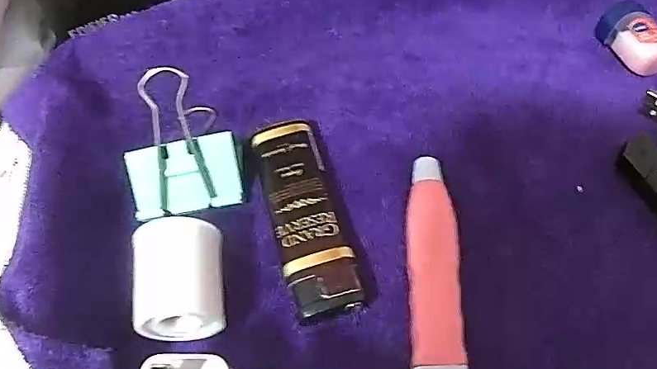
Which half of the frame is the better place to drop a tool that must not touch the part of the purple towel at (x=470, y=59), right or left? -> left
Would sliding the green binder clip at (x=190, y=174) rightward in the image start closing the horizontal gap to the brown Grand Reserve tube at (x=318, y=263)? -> yes
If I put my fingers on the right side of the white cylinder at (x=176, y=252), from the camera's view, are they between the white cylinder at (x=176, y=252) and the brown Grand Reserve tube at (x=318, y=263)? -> yes
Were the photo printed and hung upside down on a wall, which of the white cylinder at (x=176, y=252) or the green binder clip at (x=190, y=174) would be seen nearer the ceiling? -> the white cylinder
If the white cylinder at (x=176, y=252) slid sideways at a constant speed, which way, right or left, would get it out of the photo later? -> right
